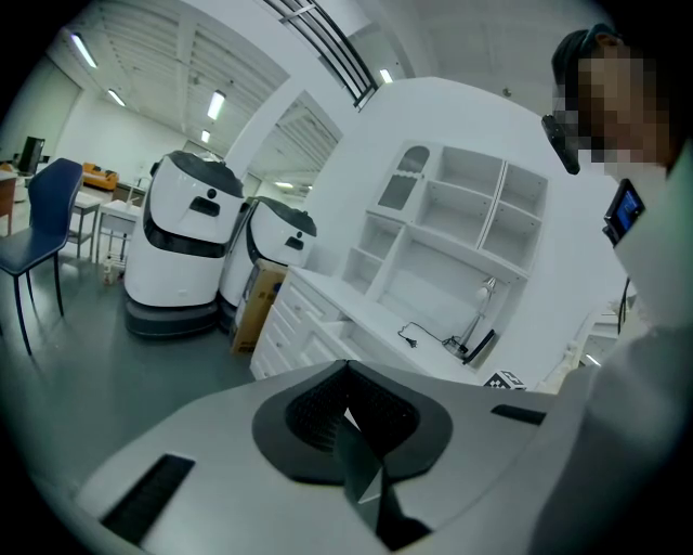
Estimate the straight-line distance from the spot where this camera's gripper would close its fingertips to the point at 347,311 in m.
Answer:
0.480

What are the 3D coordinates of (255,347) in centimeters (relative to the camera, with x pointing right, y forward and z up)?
(-63.0, 101.4, -48.0)

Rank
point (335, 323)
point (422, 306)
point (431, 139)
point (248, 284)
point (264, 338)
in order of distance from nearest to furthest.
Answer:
point (335, 323)
point (264, 338)
point (248, 284)
point (422, 306)
point (431, 139)

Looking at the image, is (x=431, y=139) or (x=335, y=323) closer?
(x=335, y=323)

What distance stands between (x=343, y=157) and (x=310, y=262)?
1286 millimetres

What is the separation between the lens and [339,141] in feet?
5.737

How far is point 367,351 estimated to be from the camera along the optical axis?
1.989ft

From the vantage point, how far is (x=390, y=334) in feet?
1.892

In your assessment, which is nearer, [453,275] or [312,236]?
[453,275]

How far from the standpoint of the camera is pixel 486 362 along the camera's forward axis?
0.551 metres

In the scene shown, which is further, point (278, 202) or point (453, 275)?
point (278, 202)

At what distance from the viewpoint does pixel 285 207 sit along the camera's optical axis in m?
1.099

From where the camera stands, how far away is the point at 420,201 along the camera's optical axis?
0.881m

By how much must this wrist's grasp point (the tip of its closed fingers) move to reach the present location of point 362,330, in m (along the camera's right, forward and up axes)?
(0.061, 0.535, -0.154)

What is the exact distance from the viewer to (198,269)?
761 millimetres

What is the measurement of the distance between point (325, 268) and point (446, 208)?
1091 mm

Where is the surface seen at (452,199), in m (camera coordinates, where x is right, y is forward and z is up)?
(0.669, 0.860, 0.495)

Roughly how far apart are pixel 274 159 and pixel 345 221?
13.655ft

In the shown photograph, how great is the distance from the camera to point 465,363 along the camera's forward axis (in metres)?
0.594

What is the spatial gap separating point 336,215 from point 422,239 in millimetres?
896

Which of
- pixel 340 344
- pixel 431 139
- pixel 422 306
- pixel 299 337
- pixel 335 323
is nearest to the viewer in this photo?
pixel 340 344

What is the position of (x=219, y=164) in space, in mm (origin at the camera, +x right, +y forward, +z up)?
(-656, 623, 600)

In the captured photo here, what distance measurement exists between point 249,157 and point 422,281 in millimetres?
1875

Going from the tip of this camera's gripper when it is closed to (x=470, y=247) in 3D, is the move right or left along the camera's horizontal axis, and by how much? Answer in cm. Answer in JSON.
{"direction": "right", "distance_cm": 60.1}

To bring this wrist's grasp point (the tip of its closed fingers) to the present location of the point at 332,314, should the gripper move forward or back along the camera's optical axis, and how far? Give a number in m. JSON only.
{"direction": "forward", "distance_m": 0.506}

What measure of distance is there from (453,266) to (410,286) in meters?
0.301

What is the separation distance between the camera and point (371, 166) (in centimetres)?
139.8
